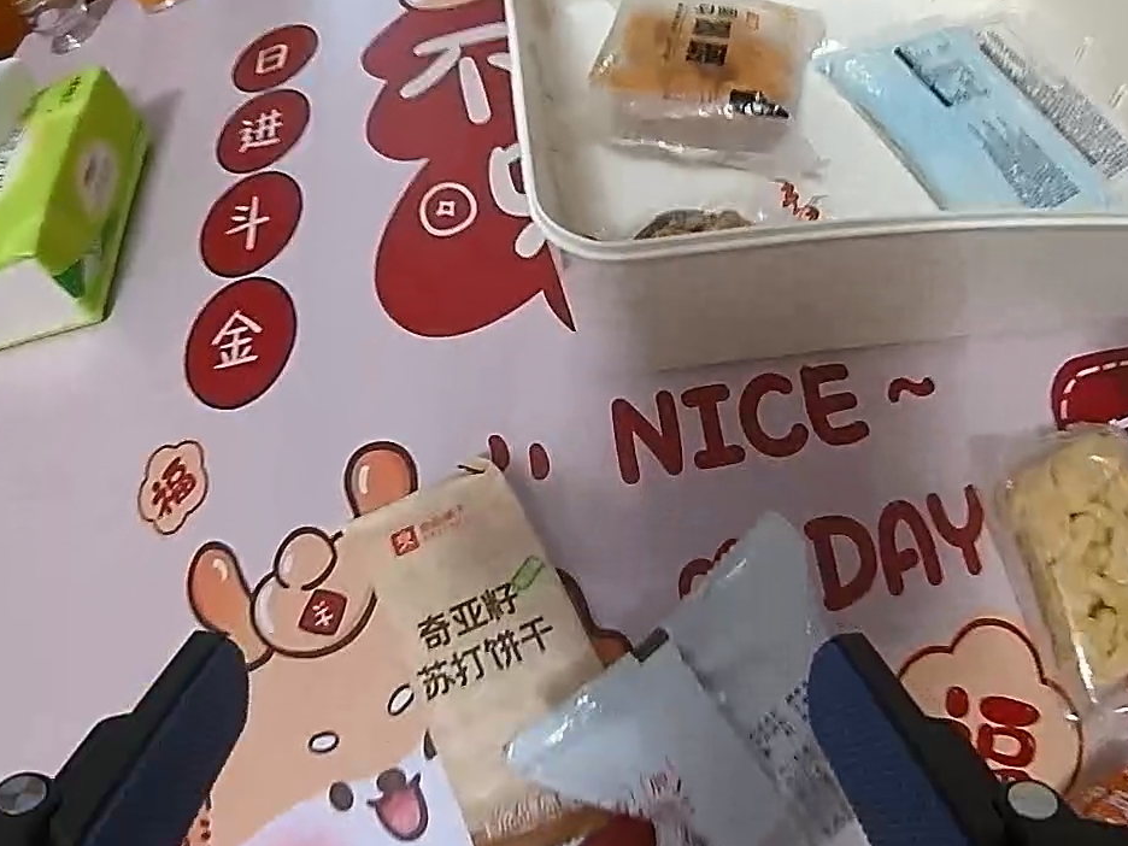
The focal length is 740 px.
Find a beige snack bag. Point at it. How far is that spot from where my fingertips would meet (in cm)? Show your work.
Where the fingertips would meet: at (517, 632), depth ≈ 13.1 cm
Beige snack bag: at (474, 599), depth ≈ 23.1 cm
Forward = object depth - fingertip depth = 23.1 - 13.1 = 10.0 cm
Right of the fingertips ≈ -1.4 cm
Down from the fingertips ≈ 1.6 cm
Total distance = sqrt(forward^2 + right^2 + down^2) = sqrt(10.0^2 + (-1.4)^2 + 1.6^2) = 10.2 cm
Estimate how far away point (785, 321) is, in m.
0.23
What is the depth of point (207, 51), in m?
0.40
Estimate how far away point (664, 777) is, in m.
0.16
